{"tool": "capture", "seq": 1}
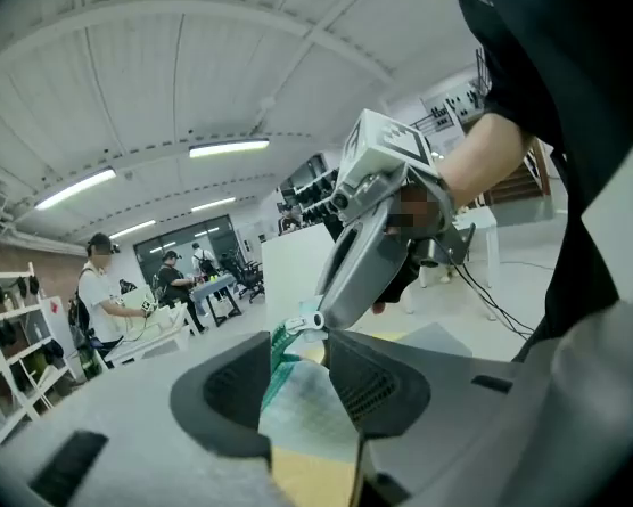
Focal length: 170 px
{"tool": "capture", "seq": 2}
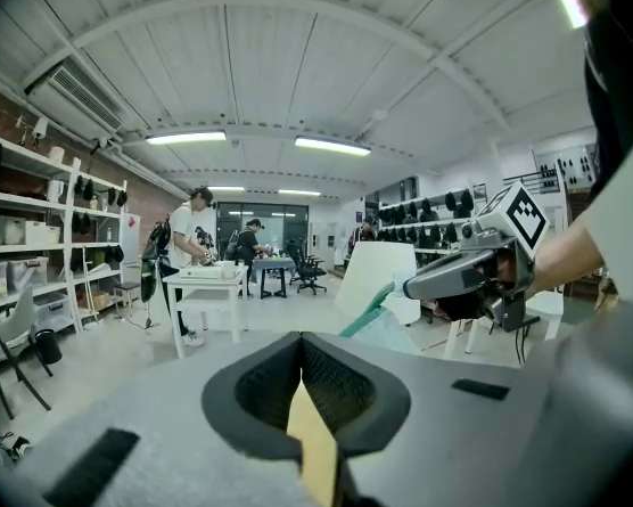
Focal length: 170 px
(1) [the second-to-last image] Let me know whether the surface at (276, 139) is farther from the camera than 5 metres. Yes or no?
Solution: No
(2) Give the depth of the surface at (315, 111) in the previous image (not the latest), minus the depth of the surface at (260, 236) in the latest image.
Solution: -2.40 metres
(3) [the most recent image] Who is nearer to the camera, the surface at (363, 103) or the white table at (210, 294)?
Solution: The white table at (210, 294)
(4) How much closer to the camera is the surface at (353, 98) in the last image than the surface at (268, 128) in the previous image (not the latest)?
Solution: 0.76 metres
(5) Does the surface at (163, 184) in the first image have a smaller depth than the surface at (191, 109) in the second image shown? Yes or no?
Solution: No
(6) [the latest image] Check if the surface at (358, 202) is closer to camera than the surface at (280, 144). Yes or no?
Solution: No
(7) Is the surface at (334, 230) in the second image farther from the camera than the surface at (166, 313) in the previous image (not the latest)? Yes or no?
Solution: Yes
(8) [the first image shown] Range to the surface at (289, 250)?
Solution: 0.30 metres
